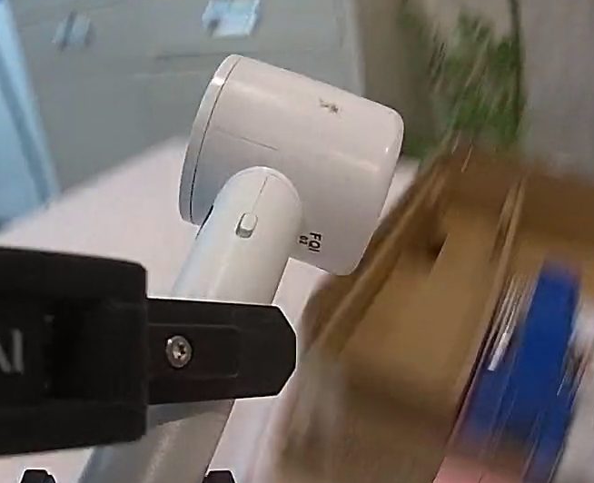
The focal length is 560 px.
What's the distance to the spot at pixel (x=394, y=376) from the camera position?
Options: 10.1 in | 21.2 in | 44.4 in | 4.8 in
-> 10.1 in
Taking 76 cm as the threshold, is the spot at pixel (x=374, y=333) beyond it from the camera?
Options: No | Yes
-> No
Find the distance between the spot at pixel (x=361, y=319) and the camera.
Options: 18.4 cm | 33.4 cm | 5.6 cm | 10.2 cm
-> 33.4 cm
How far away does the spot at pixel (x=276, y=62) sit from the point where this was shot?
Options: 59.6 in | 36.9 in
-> 36.9 in
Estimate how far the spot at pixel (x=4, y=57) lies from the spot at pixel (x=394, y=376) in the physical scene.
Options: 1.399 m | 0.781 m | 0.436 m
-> 1.399 m
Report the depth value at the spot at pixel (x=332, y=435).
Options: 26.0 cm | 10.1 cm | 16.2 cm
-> 26.0 cm
